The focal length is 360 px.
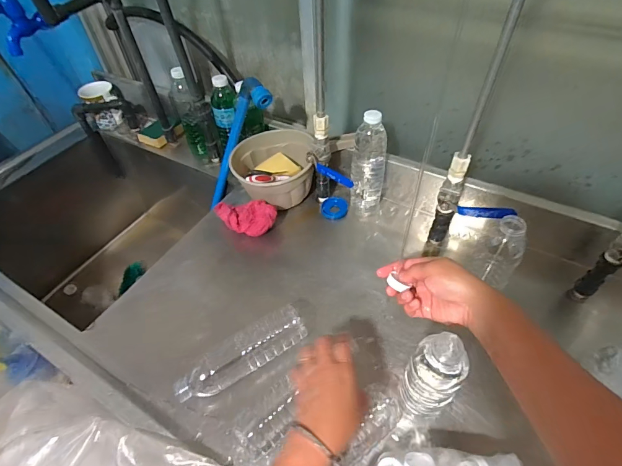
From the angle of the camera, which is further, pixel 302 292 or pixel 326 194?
pixel 326 194

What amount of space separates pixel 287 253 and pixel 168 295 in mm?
231

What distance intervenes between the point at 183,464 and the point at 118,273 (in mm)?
883

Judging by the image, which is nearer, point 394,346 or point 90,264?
point 394,346

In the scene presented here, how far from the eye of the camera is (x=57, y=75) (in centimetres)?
114.1

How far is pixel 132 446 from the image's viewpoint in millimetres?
490

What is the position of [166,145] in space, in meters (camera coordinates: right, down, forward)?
(-0.385, -0.233, 0.960)

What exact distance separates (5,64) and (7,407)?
0.87m

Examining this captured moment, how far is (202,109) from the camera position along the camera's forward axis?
0.79 metres

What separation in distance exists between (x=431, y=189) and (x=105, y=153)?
37.47 inches

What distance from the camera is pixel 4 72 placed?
39.12 inches

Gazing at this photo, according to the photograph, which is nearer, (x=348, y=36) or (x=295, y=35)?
(x=348, y=36)

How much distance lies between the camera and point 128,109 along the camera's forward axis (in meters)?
0.98

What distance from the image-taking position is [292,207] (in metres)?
0.77

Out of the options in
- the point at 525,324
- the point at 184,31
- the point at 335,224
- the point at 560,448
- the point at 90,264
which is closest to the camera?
the point at 560,448

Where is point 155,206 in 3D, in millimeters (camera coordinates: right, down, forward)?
(-529, -89, 1219)

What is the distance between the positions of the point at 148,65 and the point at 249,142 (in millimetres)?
383

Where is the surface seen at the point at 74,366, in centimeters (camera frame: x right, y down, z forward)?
(-37.1, 20.9, 56.1)

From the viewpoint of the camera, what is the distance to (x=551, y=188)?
67.1cm

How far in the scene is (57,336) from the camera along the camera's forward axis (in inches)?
23.75

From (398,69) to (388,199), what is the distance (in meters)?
0.26

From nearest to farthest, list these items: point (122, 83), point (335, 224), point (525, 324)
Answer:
point (525, 324)
point (335, 224)
point (122, 83)

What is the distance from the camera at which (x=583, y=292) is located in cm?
58.5
